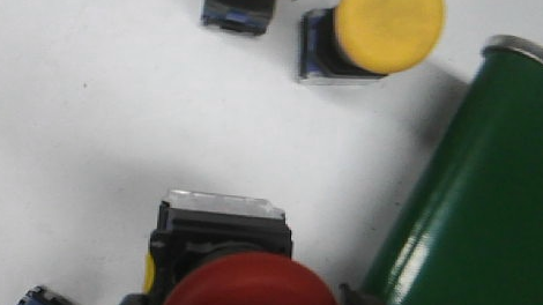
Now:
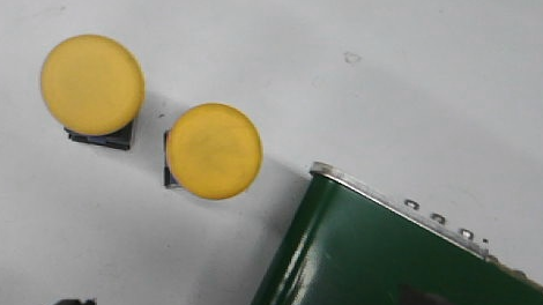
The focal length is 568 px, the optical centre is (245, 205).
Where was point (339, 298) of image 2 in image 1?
[519, 188]
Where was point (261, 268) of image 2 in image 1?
[396, 172]
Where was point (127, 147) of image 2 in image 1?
[262, 31]
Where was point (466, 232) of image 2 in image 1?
out of view
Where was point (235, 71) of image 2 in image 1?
out of view
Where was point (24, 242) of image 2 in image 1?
[148, 138]
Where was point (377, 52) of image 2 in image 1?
out of view
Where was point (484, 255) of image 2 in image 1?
out of view
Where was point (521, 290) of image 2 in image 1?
out of view
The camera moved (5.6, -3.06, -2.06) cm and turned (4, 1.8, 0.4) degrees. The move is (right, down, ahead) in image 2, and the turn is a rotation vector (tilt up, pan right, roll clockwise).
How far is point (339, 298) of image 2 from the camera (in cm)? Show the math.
In image 1: (519, 188)
Lens distortion: small
With the camera's turn undone = (519, 188) rotated by (-4, -1.8, -0.4) degrees = (497, 226)
Disparity in x = 497 - 339 = 158 px
Pixels from centre = 497 - 245 = 252 px
Depth = (focal length * move right - pixels from centre * move ahead) / disparity = (568 * 5.6 - 252 * (-2.06)) / 158 = (3180.8 - (-519.12)) / 158 = 3699.92 / 158 = 23.4 cm
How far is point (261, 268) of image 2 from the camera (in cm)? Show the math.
In image 1: (396, 172)
Lens distortion: small
With the camera's turn undone = (396, 172) rotated by (-4, -1.8, -0.4) degrees = (377, 211)
Disparity in x = 377 - 261 = 116 px
Pixels from centre = 377 - 245 = 132 px
Depth = (focal length * move right - pixels from centre * move ahead) / disparity = (568 * 5.6 - 132 * (-2.06)) / 116 = (3180.8 - (-271.92)) / 116 = 3452.72 / 116 = 29.8 cm
